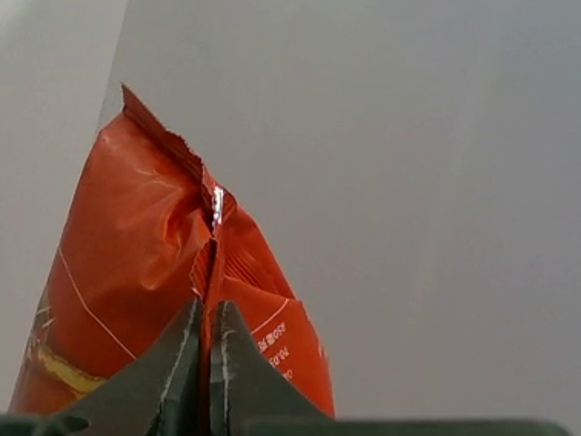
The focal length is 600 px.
The chip bag at x=126, y=270 lies at roughly 16.5 centimeters from the camera.
Taking depth into account, the surface at x=411, y=62 and the chip bag at x=126, y=270 are 42.3 centimeters apart.
The range from the camera to the surface at x=503, y=369 is 47.9 centimeters.
distance from the surface at x=31, y=134 to the surface at x=503, y=369 is roughly 49.1 centimeters
The camera sees the surface at x=411, y=62 at a depth of 53.2 centimeters.
The estimated depth of the surface at x=31, y=134 from the camera is 59.8 centimeters.
The z-distance from the camera to the surface at x=420, y=85 is 52.7 centimeters.
The z-distance from the camera to the surface at x=318, y=189 is 55.8 centimeters.
